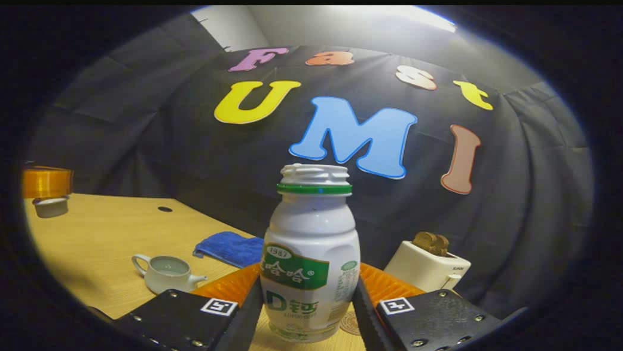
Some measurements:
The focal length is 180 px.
In the real scene, the point at <386, 194> and the point at <370, 199> are separated by 6cm, point to point.
Judging by eye, the point at <375, 188> is 53cm from the camera.
Given the point at <234, 276> and the point at <370, 199>, the farther one from the lens is the point at <370, 199>.
In this image, the depth of the point at <300, 313> is roughly 8cm.
